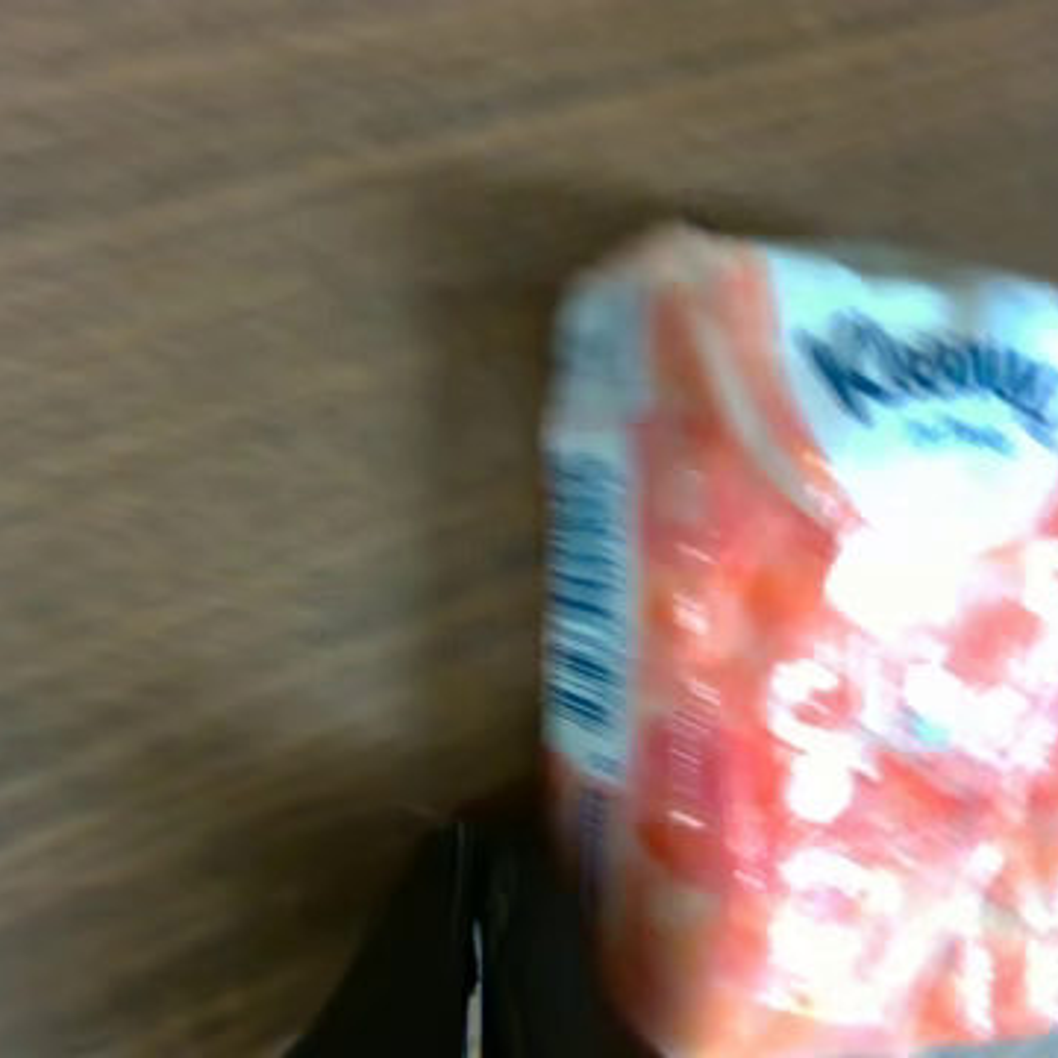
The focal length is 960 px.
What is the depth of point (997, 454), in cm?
8.5
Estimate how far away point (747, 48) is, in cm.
10.8
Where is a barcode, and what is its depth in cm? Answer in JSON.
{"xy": [586, 474], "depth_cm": 9.0}
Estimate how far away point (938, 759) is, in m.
0.088
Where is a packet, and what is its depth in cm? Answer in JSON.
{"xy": [847, 421], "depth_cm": 8.0}
